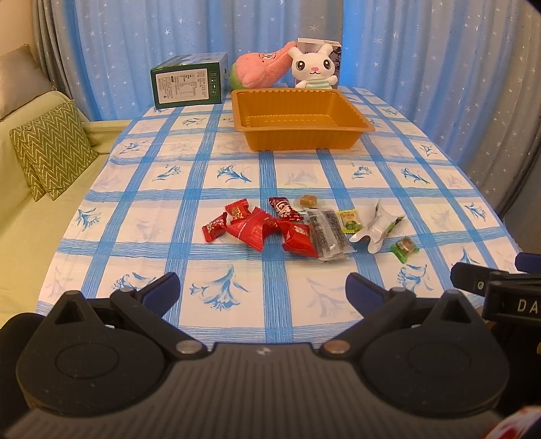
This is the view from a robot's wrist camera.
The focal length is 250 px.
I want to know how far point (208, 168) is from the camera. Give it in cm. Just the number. 43.8
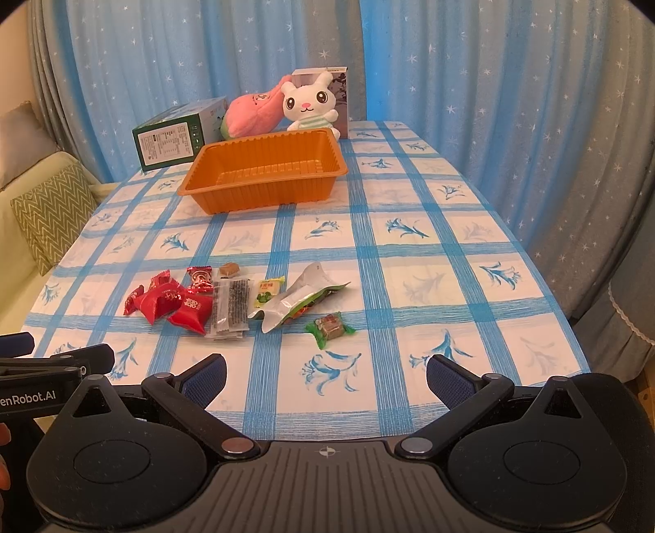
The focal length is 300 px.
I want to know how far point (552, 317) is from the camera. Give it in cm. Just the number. 29.5
